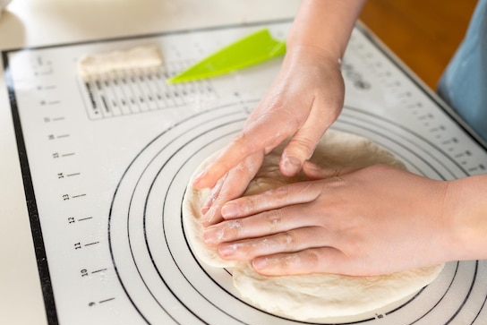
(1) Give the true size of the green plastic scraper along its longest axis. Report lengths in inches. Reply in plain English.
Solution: I'd put the green plastic scraper at 5 inches.
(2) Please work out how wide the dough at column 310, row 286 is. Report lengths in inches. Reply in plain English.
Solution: About 7 inches.
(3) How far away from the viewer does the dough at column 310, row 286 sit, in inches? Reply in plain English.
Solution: Approximately 21 inches.
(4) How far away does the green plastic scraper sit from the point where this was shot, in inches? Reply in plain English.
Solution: Depth: 29 inches.
